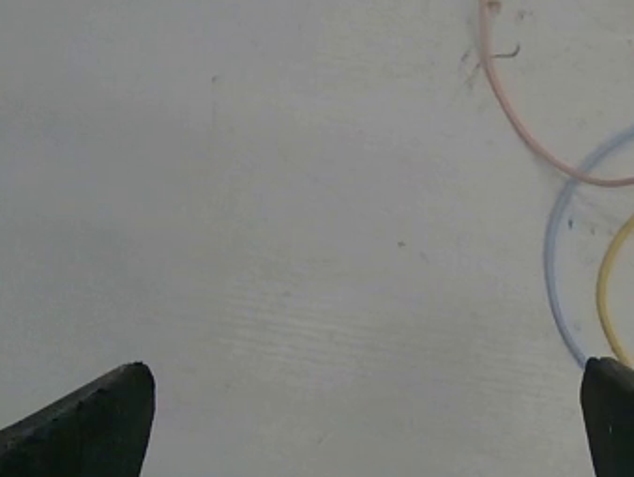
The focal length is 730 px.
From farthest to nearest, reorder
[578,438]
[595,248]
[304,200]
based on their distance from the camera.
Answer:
[304,200]
[595,248]
[578,438]

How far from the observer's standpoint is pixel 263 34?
372 mm

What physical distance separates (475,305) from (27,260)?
0.205m

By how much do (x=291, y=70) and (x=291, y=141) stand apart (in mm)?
38

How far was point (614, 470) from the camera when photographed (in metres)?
0.123

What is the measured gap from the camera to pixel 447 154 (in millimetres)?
340

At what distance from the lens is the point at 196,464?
0.314 metres

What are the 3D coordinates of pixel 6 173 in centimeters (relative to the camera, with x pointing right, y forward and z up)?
(-14.6, 36.7, 3.0)

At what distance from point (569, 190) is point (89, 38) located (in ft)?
0.816

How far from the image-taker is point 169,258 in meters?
0.343

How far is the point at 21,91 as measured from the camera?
38.0 centimetres

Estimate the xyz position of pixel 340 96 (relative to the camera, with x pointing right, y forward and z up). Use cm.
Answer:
(1.2, 35.6, 6.8)

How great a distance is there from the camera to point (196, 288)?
337mm

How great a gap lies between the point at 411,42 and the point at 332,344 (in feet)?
0.503

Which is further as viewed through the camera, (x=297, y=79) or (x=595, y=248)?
(x=297, y=79)

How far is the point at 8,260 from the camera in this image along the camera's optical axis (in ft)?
1.160

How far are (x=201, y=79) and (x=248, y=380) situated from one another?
5.86 inches

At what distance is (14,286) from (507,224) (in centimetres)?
22.6

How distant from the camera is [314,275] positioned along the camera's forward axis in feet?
1.088

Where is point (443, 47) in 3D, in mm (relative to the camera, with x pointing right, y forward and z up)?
(63, 357, 94)

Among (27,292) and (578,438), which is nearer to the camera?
(578,438)

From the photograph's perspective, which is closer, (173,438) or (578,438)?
(578,438)

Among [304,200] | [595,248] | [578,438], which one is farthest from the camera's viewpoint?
[304,200]
